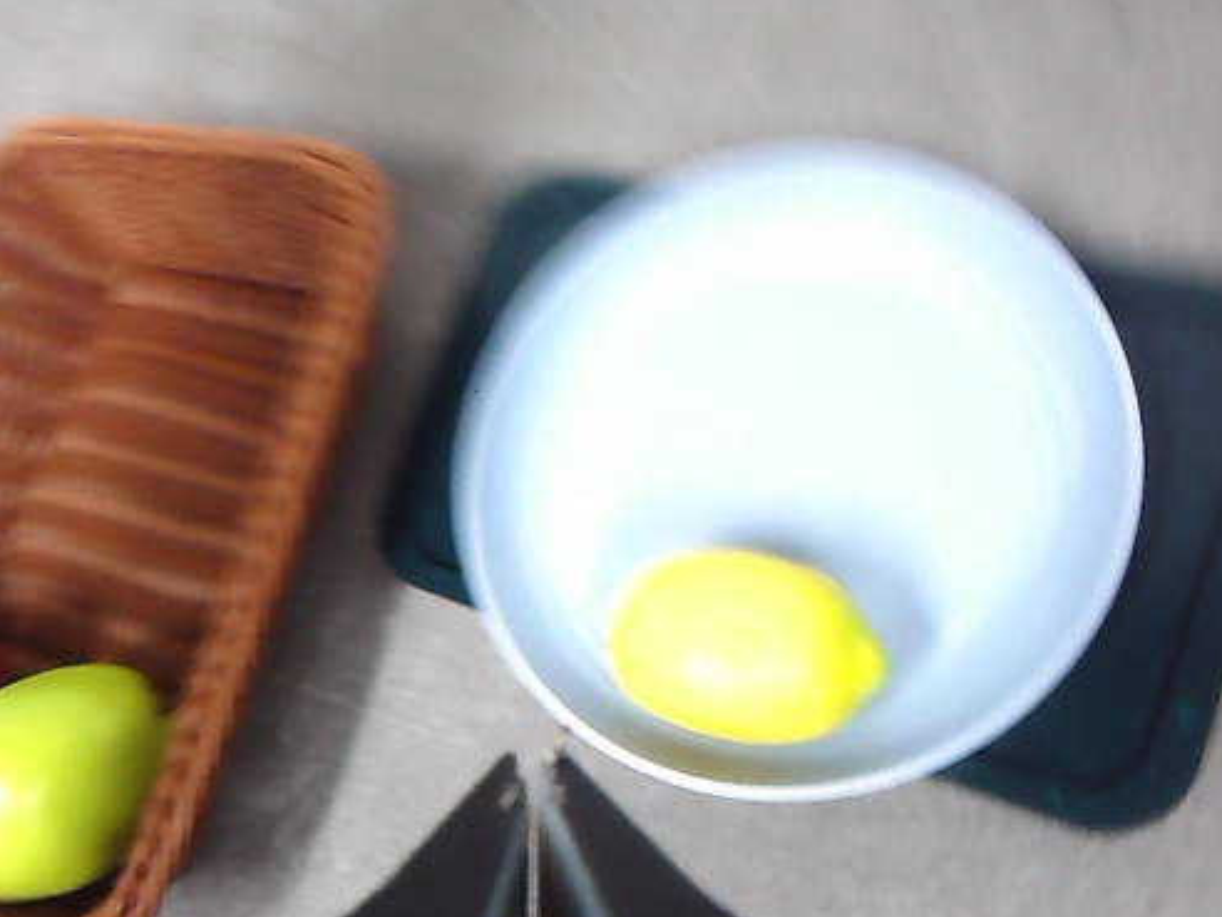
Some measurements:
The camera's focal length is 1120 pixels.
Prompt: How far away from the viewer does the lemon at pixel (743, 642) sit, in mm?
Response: about 294 mm

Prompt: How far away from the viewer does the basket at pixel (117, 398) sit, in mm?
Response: about 456 mm

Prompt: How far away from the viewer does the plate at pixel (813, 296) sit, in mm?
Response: about 359 mm

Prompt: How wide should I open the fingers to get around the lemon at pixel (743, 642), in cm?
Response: about 5 cm

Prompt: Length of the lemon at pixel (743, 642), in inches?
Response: about 3 in

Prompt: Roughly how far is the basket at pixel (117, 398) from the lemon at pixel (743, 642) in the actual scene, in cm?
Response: about 29 cm

